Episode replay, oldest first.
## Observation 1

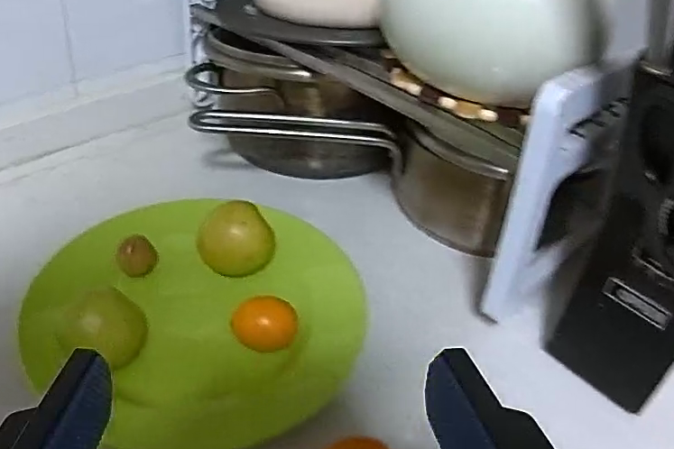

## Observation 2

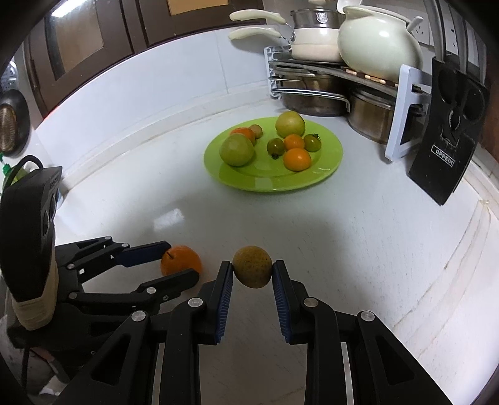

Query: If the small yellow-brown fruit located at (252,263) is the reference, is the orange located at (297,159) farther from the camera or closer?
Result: farther
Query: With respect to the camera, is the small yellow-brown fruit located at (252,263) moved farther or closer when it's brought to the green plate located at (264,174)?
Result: farther
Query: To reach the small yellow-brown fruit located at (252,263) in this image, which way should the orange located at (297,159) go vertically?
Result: down
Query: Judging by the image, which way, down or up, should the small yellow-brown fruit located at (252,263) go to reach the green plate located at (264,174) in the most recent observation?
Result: up
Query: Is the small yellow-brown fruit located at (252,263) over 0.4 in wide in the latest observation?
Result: Yes.
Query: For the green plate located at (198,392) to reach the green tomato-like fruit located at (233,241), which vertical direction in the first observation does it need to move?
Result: up
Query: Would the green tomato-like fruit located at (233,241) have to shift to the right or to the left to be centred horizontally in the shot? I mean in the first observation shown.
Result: right
